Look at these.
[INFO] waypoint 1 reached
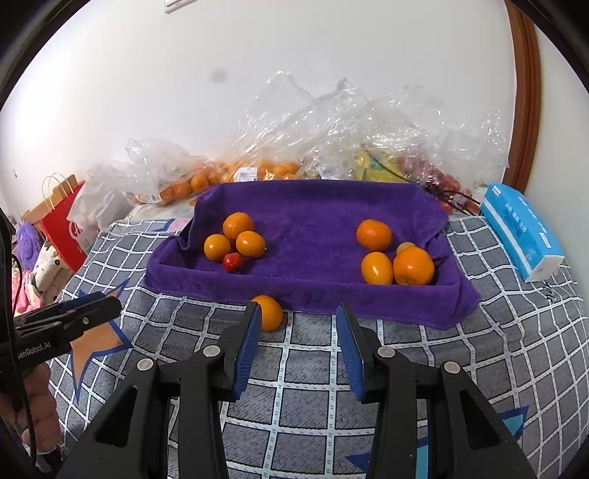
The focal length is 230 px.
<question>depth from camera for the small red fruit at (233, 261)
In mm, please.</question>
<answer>245</answer>
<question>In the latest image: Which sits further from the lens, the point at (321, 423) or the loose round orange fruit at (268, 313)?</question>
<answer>loose round orange fruit at (268, 313)</answer>
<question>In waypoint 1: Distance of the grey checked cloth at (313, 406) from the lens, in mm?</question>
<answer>148</answer>
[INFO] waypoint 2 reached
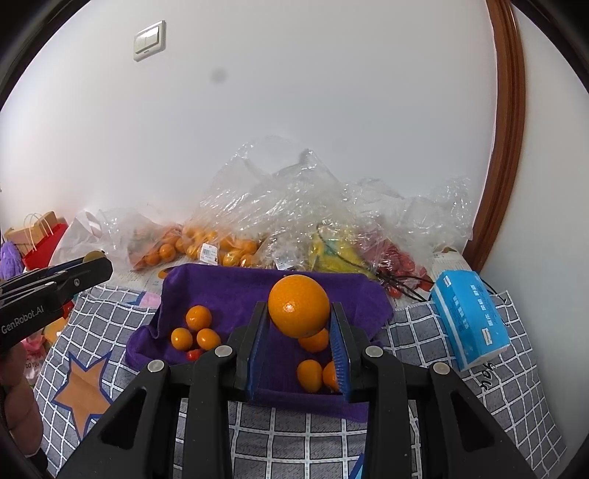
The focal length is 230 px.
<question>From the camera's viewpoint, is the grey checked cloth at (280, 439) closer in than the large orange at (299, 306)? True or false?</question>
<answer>False.</answer>
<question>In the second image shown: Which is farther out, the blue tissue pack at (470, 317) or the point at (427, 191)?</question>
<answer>point at (427, 191)</answer>
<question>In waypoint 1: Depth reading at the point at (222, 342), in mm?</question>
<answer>82</answer>
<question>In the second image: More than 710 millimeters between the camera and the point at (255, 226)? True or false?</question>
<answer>False.</answer>
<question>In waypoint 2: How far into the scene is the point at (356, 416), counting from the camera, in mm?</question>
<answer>208</answer>
